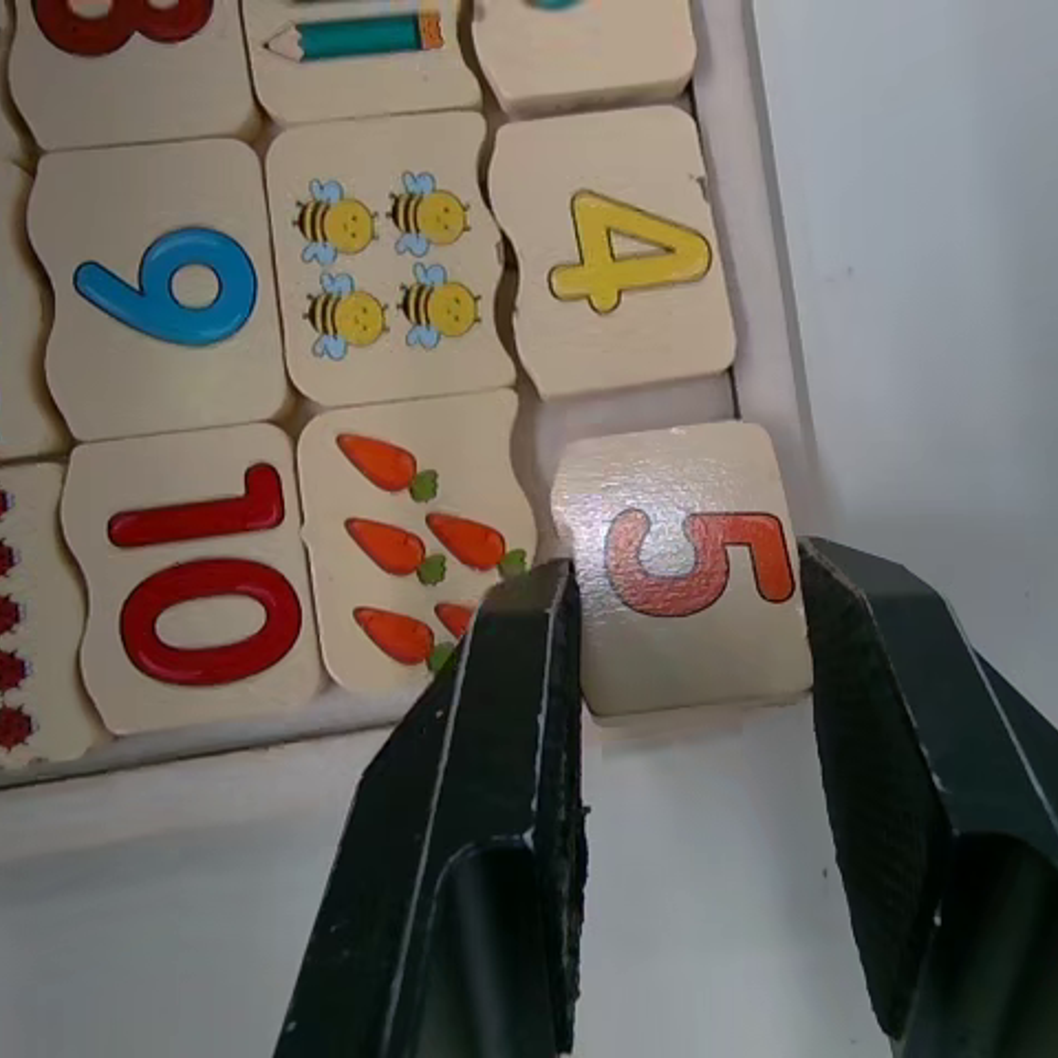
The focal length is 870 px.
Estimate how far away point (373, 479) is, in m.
0.109
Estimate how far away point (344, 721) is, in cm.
11.1
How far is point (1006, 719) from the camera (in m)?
0.067
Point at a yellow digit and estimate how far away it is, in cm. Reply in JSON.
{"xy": [682, 254], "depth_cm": 11.3}
